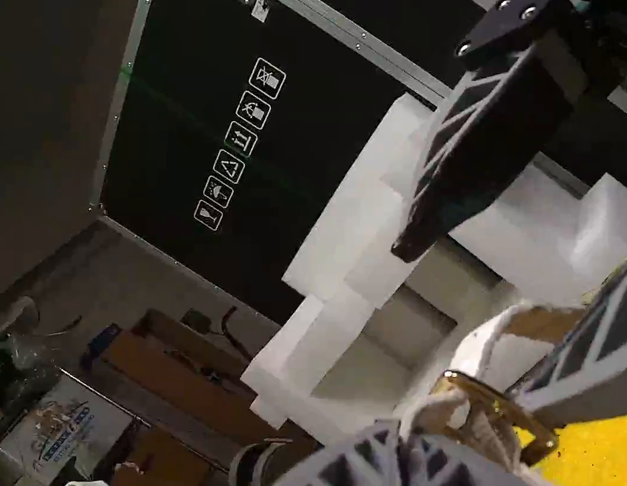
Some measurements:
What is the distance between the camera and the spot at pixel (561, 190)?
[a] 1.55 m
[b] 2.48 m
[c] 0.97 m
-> [c]
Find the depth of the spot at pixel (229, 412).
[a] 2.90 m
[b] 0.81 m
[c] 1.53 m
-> [a]
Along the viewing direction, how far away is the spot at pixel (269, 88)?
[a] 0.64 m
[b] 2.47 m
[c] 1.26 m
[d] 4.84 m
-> [c]
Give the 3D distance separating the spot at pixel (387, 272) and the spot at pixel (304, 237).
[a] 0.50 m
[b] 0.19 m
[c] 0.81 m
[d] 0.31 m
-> [a]
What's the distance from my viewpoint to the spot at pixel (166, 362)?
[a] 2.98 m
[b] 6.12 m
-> [a]
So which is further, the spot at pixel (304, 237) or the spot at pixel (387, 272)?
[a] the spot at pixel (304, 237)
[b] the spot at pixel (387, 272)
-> [a]
